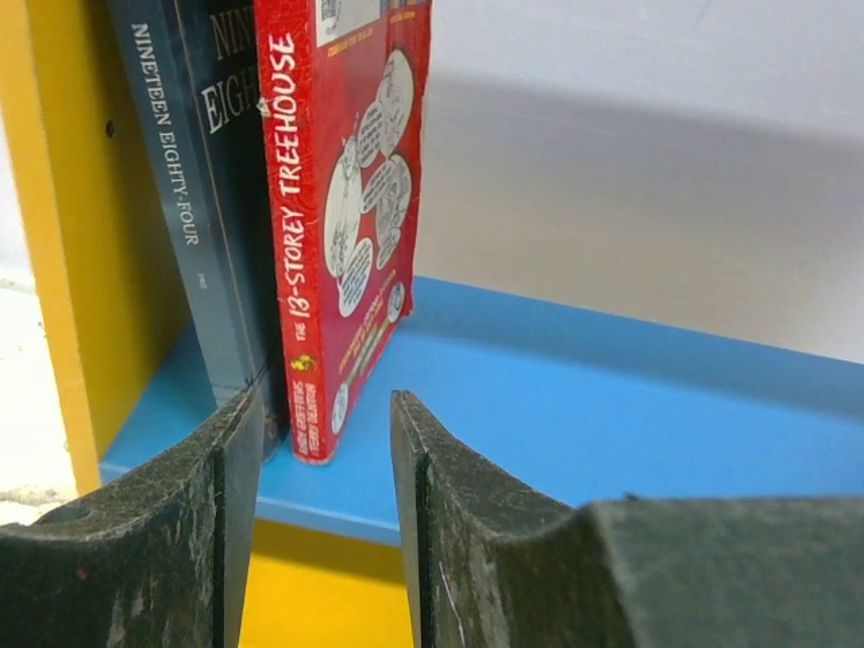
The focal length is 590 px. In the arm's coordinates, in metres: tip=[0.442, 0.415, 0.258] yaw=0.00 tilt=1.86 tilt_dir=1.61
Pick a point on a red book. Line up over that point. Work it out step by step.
Red book: pixel (343, 47)
Going straight down, the gripper lands at: (294, 610)
Error right in the picture ≈ -0.004 m
Error up in the picture ≈ 0.086 m
Picture right, in the arm's axes = (cos(yaw), sin(yaw)) = (cos(0.00), sin(0.00)) = (1.000, 0.000)
Picture up, in the arm's axes = (-sin(yaw), cos(yaw)) = (0.000, 1.000)
Move = error right × picture right + error up × picture up = -0.004 × (1.000, 0.000) + 0.086 × (0.000, 1.000) = (-0.004, 0.086) m
New position = tip + move = (0.442, 0.415) + (-0.004, 0.086) = (0.438, 0.501) m
Length of the move = √((-0.004)² + 0.086²) = 0.086 m
Lined up before moving (within 0.02 m)? 0.086 ≥ 0.02, so no
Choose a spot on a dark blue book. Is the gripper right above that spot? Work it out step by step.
Dark blue book: pixel (184, 39)
Going straight down, the gripper lands at: (294, 610)
Error right in the picture ≈ -0.049 m
Error up in the picture ≈ 0.067 m
Picture right, in the arm's axes = (cos(yaw), sin(yaw)) = (cos(0.00), sin(0.00)) = (1.000, 0.000)
Picture up, in the arm's axes = (-sin(yaw), cos(yaw)) = (0.000, 1.000)
Move = error right × picture right + error up × picture up = -0.049 × (1.000, 0.000) + 0.067 × (0.000, 1.000) = (-0.049, 0.067) m
New position = tip + move = (0.442, 0.415) + (-0.049, 0.067) = (0.393, 0.482) m
Length of the move = √((-0.049)² + 0.067²) = 0.083 m
Lined up (within 0.02 m)? 0.083 ≥ 0.02, so no
